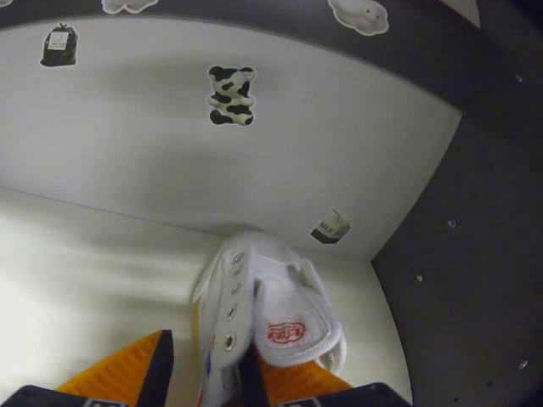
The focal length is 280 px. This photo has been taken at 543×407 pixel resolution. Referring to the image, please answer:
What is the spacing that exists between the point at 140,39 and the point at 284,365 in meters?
0.238

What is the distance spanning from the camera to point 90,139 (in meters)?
0.184

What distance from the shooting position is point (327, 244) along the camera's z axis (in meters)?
0.280

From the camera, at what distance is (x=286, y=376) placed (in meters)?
0.090

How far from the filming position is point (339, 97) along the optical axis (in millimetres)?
191

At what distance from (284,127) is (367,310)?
0.201 m

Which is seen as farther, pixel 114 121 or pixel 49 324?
pixel 114 121

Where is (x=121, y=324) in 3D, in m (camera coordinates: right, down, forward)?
(-0.096, 0.094, 0.146)

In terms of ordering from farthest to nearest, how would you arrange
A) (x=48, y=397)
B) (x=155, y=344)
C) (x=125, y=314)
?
(x=125, y=314), (x=155, y=344), (x=48, y=397)

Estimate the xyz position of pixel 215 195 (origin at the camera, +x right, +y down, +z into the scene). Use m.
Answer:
(-0.048, -0.008, 0.232)

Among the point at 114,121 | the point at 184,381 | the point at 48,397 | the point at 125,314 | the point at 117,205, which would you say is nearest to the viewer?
the point at 48,397

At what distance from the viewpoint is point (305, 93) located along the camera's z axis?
188mm

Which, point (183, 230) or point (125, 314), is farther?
point (183, 230)

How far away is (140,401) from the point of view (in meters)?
0.061

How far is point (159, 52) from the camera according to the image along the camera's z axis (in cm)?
15.4

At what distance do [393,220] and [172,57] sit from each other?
26.1 centimetres

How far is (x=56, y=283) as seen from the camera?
14.8cm

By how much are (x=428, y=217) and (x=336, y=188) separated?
0.324ft

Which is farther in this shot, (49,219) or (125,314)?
(49,219)

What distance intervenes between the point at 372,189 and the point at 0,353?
332 millimetres

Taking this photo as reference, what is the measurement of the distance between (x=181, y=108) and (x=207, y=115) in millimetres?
21

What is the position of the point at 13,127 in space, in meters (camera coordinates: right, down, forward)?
(-0.232, -0.087, 0.158)

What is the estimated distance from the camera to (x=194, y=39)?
0.501 feet
